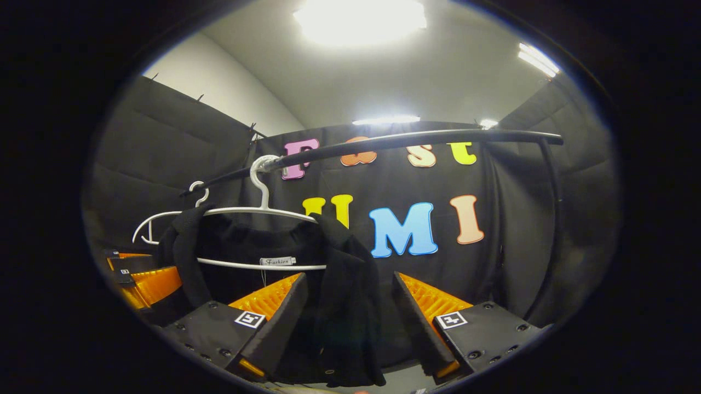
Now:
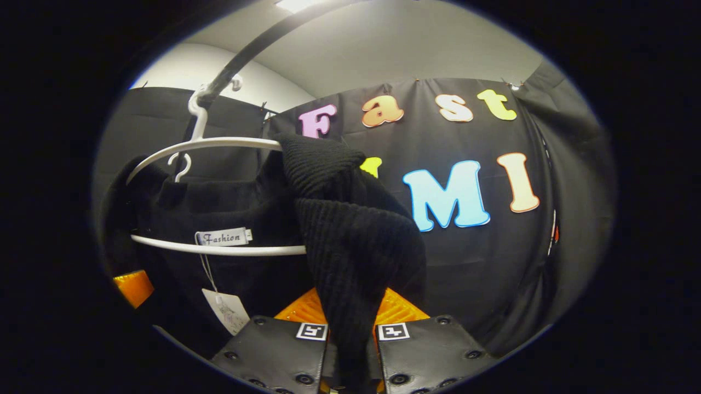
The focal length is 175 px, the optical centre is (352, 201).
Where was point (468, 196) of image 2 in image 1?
[421, 231]
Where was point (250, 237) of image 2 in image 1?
[294, 261]
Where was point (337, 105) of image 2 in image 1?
[320, 140]
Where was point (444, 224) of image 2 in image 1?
[400, 252]
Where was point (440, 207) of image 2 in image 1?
[397, 239]
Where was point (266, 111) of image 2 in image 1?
[254, 133]
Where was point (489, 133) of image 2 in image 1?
[448, 177]
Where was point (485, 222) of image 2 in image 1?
[433, 251]
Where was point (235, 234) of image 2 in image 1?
[286, 260]
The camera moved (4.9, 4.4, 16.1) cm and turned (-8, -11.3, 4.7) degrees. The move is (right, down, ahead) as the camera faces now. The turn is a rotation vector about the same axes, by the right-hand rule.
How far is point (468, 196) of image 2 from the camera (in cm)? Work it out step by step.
Same point in image 1: (421, 231)
Lens distortion: too large to triangulate
Estimated depth ≈ 59.2 cm
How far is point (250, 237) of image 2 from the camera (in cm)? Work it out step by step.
Same point in image 1: (294, 261)
Lens distortion: too large to triangulate
Estimated depth ≈ 12.0 cm
